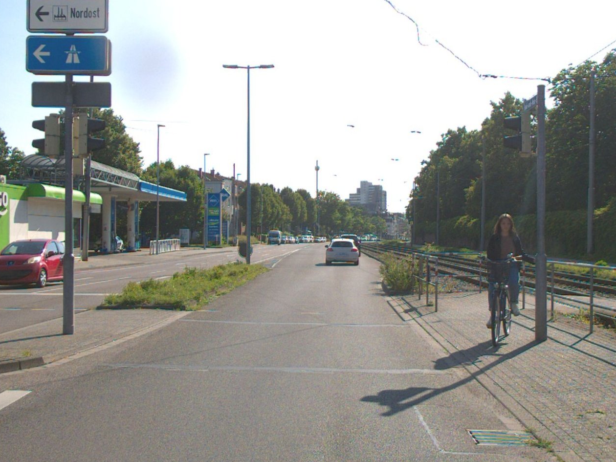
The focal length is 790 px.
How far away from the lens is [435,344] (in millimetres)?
11185

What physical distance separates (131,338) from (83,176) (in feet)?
131

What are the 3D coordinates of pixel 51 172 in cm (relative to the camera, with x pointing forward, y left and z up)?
(5253, 1718, 371)

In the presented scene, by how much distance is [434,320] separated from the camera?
1405 centimetres

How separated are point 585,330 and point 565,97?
51.2 meters

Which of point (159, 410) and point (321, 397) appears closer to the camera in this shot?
point (159, 410)

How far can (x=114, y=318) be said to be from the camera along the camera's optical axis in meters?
13.5

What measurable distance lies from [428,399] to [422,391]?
366 millimetres

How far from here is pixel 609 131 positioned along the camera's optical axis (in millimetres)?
61913

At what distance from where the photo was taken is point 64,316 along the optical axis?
14.4 m

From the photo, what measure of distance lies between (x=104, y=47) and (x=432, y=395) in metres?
6.90

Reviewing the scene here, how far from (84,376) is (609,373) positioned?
5.59m

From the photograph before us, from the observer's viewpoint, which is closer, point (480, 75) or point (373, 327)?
point (373, 327)

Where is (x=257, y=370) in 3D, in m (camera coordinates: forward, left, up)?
(8.90, 0.57, -1.50)

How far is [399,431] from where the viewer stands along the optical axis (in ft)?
20.3

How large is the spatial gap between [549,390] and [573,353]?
2.32m

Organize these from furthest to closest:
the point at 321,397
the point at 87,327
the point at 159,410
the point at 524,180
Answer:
the point at 524,180, the point at 87,327, the point at 321,397, the point at 159,410

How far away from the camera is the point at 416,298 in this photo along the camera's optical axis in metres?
18.9

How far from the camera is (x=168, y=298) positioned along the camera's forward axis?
52.8 ft

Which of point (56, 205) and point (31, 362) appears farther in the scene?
point (56, 205)

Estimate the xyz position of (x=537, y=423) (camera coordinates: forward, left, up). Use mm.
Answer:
(6512, -1885, -1510)

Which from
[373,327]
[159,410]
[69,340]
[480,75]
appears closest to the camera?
[159,410]

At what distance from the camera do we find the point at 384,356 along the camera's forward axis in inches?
399
